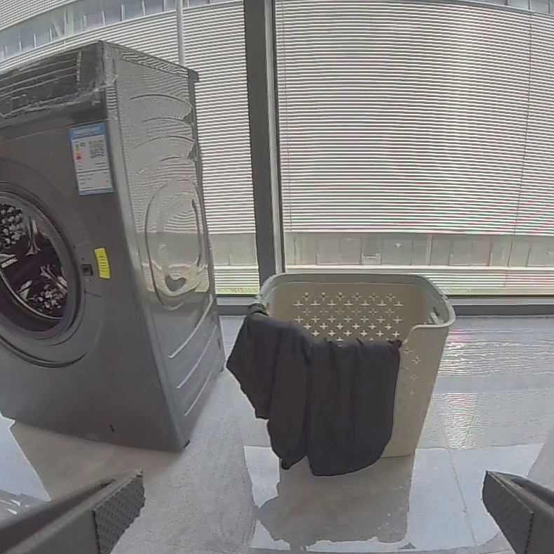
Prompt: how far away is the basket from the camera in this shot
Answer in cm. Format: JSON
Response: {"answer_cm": 86.9}

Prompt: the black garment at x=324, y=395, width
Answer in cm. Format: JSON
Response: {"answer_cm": 29.7}

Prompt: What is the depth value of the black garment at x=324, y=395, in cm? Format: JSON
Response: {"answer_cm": 63.1}

